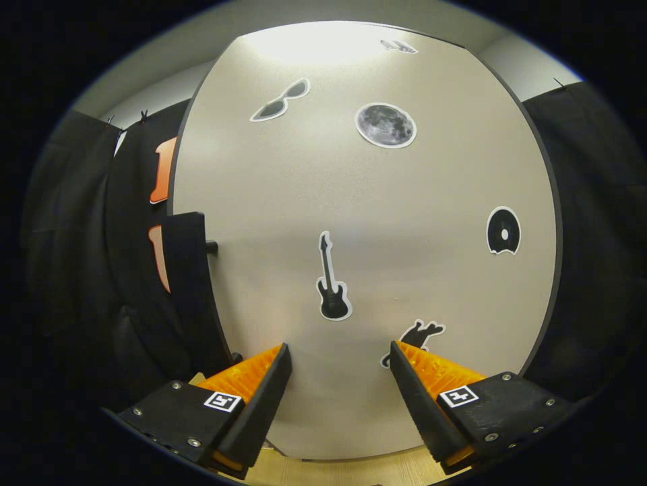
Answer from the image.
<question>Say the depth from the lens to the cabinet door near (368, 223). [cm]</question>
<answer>15.5</answer>
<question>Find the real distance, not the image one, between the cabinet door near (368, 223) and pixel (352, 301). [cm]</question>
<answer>7.0</answer>
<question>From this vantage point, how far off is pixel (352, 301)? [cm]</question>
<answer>16.4</answer>
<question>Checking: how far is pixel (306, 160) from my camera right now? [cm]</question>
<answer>15.2</answer>
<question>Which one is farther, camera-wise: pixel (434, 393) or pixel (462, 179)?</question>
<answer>pixel (462, 179)</answer>
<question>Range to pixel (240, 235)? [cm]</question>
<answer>16.1</answer>
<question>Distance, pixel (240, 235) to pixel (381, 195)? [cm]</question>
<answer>11.2</answer>
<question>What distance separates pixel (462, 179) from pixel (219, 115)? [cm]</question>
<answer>22.7</answer>
